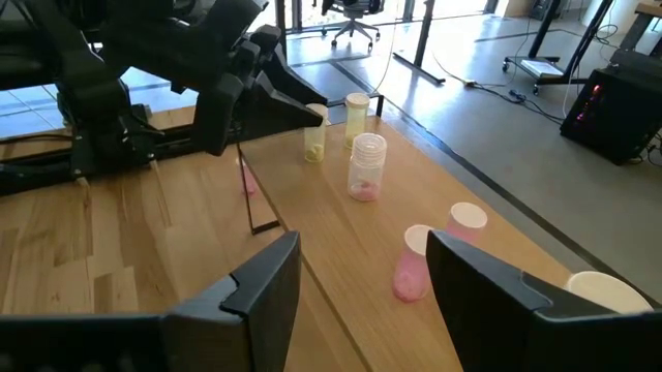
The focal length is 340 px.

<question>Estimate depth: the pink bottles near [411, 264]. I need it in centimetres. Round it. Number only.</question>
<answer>23</answer>
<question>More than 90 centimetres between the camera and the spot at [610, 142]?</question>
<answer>Yes.</answer>
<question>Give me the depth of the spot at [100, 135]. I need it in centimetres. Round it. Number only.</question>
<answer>53</answer>
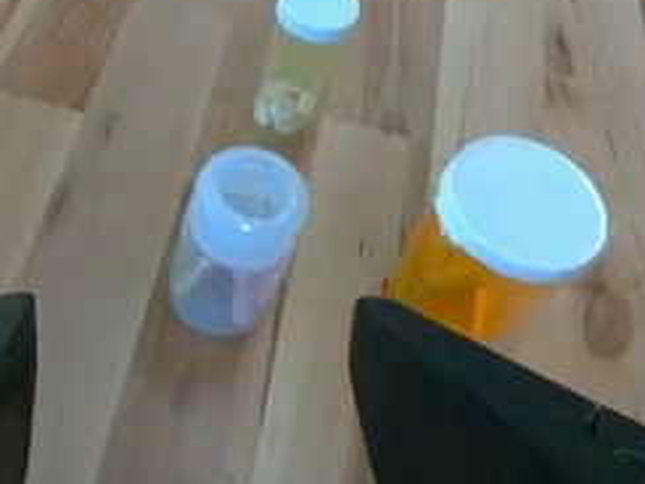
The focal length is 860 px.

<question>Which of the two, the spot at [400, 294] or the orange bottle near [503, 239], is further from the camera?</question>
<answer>spot at [400, 294]</answer>
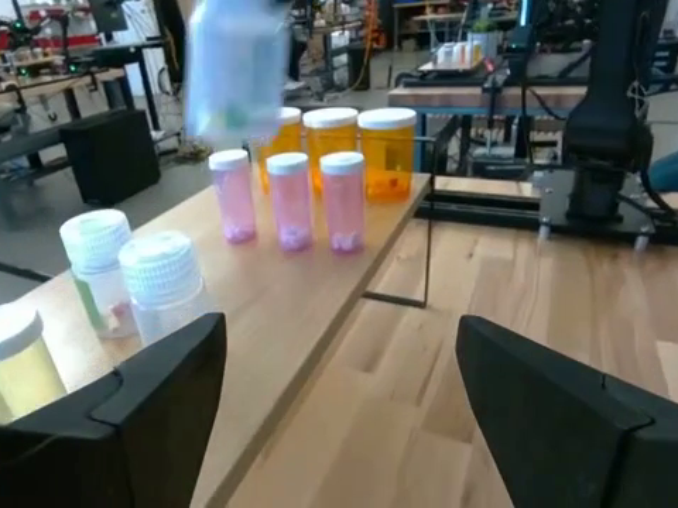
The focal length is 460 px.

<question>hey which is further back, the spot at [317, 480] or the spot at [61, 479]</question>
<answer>spot at [317, 480]</answer>
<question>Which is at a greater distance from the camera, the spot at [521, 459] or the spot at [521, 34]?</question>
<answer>spot at [521, 34]</answer>
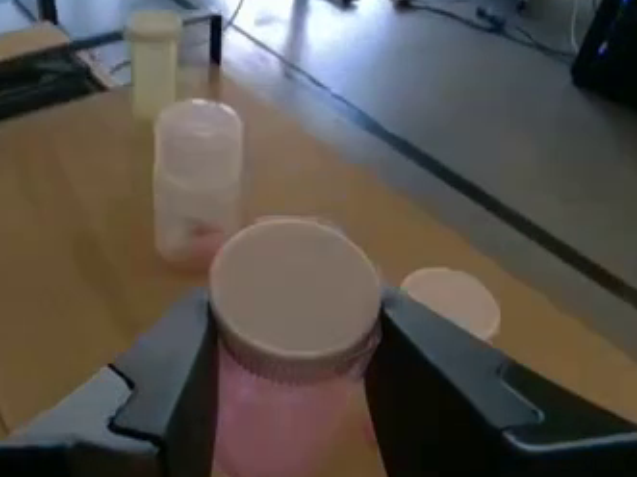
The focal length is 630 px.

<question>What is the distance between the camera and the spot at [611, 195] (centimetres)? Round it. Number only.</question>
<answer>210</answer>
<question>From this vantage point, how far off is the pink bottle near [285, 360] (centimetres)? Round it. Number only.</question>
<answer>9</answer>
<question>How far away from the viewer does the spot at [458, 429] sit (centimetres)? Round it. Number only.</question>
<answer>7</answer>
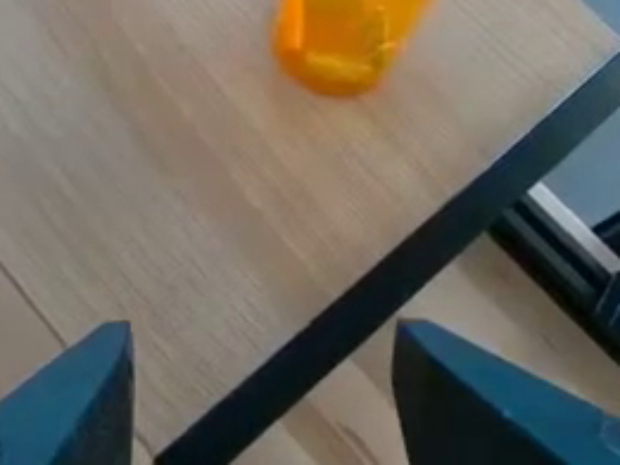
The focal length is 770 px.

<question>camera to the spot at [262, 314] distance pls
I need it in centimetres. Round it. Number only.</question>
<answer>20</answer>
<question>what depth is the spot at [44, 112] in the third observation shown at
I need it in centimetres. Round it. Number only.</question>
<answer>359</answer>
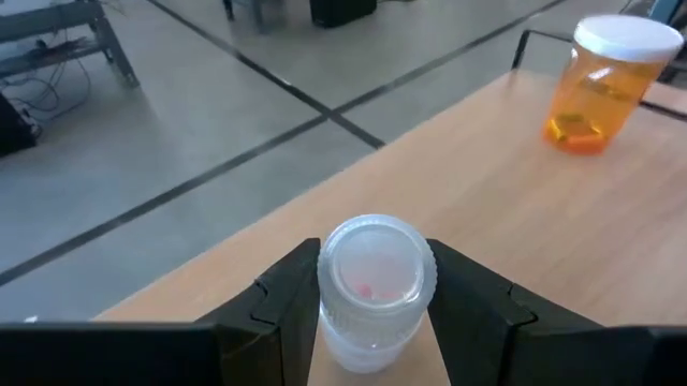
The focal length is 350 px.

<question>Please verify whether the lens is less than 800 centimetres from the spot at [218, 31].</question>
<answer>Yes.</answer>
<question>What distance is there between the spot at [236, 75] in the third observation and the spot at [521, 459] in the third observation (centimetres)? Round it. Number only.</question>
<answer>14</answer>
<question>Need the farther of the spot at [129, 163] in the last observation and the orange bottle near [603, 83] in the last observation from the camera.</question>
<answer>spot at [129, 163] in the last observation</answer>
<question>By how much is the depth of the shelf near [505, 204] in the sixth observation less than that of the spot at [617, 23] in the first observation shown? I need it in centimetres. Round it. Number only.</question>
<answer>248</answer>
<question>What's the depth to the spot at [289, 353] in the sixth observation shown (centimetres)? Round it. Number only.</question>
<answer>6</answer>
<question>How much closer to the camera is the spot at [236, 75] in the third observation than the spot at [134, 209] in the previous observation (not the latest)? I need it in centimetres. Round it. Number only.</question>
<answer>5</answer>
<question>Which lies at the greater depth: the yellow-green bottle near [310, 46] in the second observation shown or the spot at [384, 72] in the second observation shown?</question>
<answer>spot at [384, 72] in the second observation shown</answer>
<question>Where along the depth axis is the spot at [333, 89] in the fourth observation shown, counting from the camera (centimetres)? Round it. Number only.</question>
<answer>238</answer>
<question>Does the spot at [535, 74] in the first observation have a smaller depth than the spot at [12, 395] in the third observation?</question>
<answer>No.</answer>
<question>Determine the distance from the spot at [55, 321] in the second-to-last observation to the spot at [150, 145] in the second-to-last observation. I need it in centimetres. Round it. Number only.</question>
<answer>6</answer>
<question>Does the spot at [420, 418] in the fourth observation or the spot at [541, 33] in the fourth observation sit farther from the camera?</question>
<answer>spot at [541, 33] in the fourth observation</answer>
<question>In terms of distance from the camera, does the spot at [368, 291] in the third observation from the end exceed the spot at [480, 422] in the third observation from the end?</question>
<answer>Yes.</answer>
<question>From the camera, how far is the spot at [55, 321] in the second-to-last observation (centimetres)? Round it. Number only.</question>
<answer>19</answer>
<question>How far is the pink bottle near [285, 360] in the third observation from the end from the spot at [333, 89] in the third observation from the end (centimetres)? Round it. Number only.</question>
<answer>237</answer>
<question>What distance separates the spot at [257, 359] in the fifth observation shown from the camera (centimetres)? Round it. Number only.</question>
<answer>20</answer>
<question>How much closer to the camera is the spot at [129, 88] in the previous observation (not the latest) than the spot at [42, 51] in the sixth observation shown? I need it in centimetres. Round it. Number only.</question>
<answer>199</answer>
